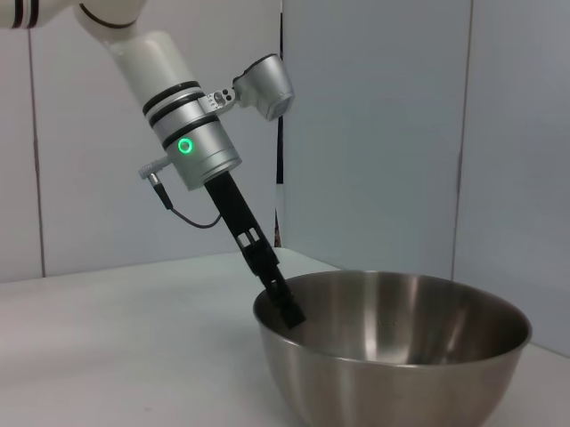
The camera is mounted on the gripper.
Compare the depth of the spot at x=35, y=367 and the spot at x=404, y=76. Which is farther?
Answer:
Looks like the spot at x=404, y=76.
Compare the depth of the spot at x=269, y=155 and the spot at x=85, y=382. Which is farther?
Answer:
Looks like the spot at x=269, y=155.
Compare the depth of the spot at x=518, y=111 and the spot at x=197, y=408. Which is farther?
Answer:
Looks like the spot at x=518, y=111.
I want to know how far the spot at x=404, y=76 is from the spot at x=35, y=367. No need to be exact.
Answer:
It comes to 55 cm.
